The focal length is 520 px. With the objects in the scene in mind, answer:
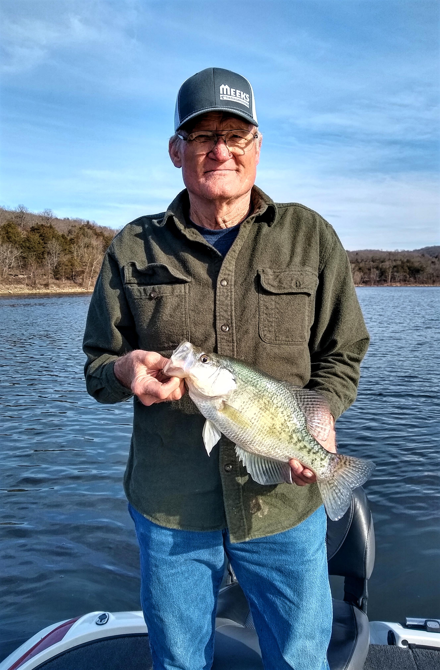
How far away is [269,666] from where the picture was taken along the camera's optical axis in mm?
2793

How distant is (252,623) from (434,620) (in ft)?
4.63

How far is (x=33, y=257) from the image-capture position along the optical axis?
79.7m

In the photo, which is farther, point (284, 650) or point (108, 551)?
point (108, 551)

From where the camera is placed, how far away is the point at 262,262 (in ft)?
9.32

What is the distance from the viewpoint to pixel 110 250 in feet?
9.96

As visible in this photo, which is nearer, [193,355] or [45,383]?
[193,355]

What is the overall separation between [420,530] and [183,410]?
716cm

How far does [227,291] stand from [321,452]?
3.27 ft

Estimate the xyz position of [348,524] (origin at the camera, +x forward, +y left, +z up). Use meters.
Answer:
(3.65, -0.91, -1.34)

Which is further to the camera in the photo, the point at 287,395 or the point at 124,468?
the point at 124,468

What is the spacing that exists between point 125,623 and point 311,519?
2059 millimetres

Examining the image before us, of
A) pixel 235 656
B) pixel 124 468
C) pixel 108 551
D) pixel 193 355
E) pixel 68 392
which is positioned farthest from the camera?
pixel 68 392

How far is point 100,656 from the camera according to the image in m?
3.76

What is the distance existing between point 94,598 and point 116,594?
0.28 m

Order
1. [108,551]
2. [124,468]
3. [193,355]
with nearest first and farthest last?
[193,355] < [108,551] < [124,468]

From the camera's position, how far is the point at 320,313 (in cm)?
290

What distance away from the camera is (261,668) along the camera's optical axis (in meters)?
3.37

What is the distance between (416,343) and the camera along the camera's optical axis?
88.5ft

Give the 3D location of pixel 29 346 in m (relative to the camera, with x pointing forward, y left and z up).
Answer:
(27.95, 10.36, -0.60)

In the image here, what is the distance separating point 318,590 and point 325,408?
95cm

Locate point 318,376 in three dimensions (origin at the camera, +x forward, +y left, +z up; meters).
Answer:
(2.95, -0.57, -0.24)

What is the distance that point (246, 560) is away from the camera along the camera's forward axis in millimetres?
2738
